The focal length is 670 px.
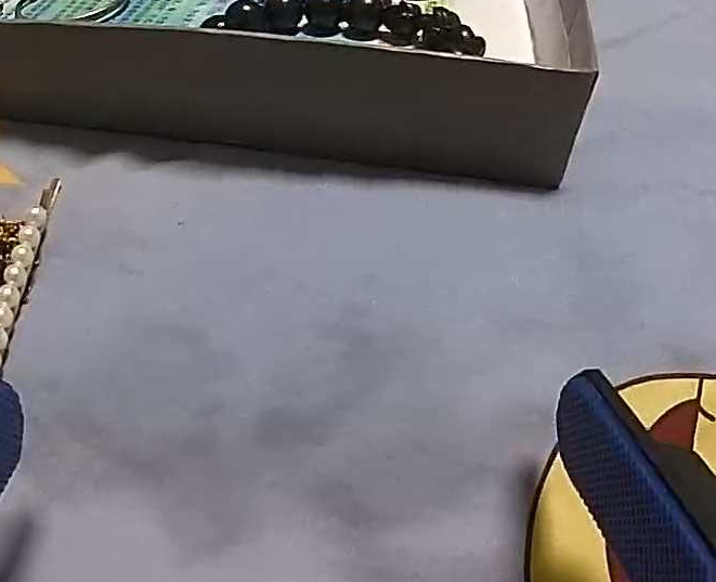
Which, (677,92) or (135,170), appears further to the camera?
(677,92)

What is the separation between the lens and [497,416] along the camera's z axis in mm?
136

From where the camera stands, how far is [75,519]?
0.419 feet

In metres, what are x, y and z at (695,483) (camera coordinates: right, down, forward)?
(0.047, 0.028, 0.082)

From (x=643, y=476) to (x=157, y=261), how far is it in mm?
117

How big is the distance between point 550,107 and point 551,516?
0.093 metres

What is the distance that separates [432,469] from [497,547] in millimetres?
21

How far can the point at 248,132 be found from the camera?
0.562 feet

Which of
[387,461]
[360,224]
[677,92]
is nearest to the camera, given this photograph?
[387,461]

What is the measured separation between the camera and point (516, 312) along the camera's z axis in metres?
0.146

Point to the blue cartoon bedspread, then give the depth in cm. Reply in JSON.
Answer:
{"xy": [400, 356], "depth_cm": 14.2}

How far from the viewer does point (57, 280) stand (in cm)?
15.3

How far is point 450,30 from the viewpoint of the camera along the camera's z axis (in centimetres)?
21.0

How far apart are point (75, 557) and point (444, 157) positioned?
12.8 centimetres

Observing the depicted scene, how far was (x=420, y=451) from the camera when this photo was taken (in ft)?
0.440

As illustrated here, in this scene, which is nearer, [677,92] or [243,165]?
[243,165]

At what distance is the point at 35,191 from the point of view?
166mm

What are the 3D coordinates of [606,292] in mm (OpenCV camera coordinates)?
(58, 1, 148)
